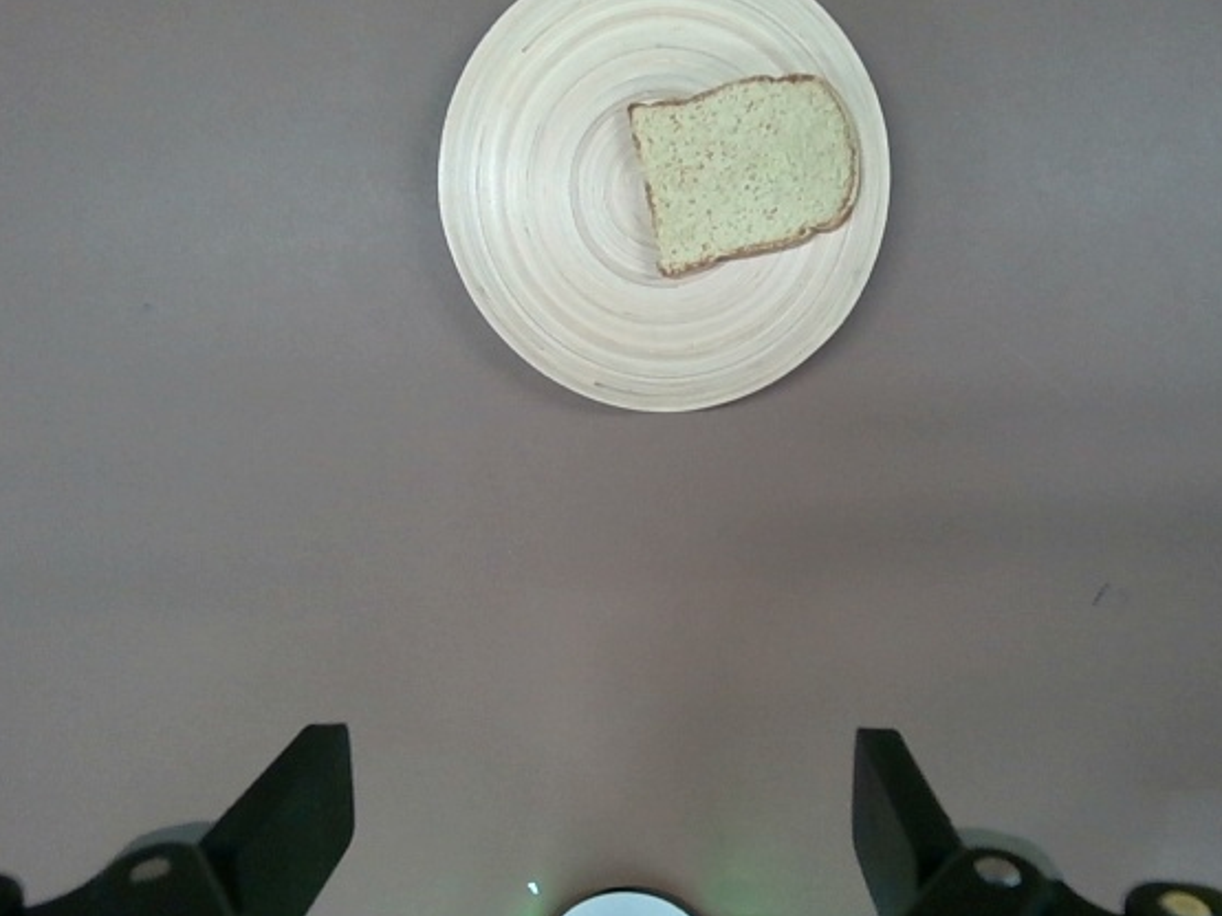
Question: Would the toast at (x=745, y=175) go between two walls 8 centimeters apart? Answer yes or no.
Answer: No

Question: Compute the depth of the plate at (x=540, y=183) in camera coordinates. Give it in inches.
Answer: 23.5 inches

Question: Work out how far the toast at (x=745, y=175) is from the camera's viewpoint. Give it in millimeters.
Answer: 579 millimeters

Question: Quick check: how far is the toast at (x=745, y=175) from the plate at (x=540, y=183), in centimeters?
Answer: 14.3 centimeters

